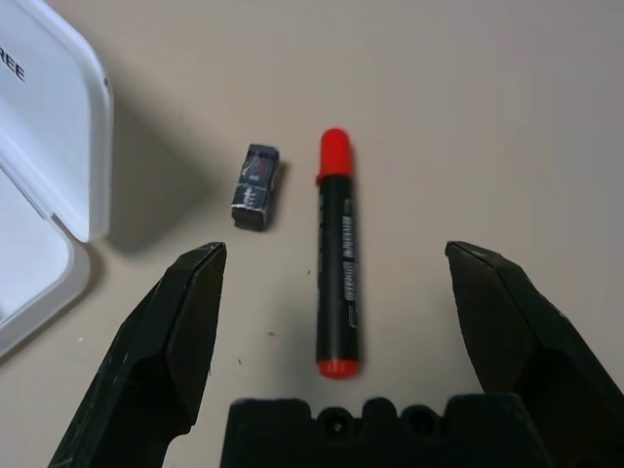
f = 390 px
Depth estimate for the red marker, please.
a: 169 mm
b: 296 mm
Answer: a
How wide should I open the fingers to get around the red marker?
a: 31 mm
b: 18 mm
Answer: b
